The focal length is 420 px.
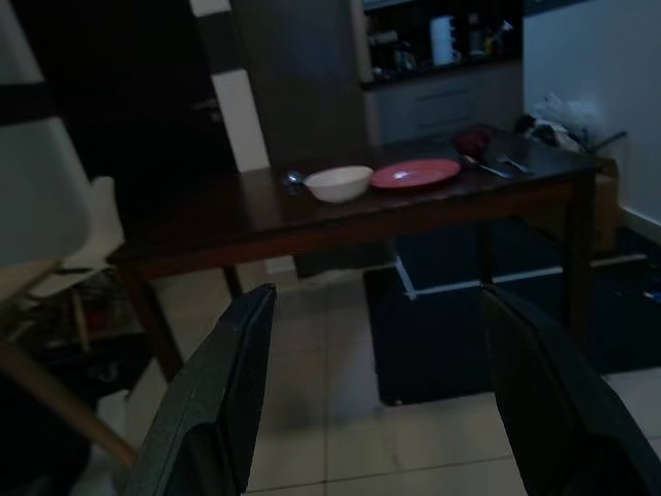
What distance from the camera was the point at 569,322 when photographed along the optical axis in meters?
0.916

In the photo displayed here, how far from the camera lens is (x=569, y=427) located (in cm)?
7.0

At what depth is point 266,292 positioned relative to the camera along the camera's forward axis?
0.102 meters

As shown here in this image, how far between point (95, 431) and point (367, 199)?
81.1cm

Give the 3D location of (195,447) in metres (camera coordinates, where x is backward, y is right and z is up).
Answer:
(-0.065, -0.021, -0.032)

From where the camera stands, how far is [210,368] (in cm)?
7.5

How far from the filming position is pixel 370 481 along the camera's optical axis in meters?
1.005

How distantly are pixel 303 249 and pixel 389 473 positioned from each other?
0.607 metres

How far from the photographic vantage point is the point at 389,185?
883 millimetres

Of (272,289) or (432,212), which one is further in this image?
(432,212)

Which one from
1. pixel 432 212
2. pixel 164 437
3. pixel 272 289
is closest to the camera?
pixel 164 437

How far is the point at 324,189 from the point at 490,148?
43.9 cm

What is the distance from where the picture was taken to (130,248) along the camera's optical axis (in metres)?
0.898

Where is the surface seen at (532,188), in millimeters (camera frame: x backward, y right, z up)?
(-781, 377, 99)

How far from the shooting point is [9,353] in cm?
84.4

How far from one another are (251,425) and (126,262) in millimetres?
879

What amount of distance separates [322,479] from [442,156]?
85.6cm

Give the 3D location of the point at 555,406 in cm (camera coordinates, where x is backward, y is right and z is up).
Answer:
(-7.3, 3.9, -2.9)

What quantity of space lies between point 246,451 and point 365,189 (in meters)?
0.818

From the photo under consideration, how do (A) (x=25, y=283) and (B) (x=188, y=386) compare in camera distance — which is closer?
(B) (x=188, y=386)

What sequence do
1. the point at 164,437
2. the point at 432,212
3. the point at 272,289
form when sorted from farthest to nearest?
the point at 432,212 → the point at 272,289 → the point at 164,437

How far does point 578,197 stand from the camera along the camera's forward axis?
793mm

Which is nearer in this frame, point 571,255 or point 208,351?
point 208,351
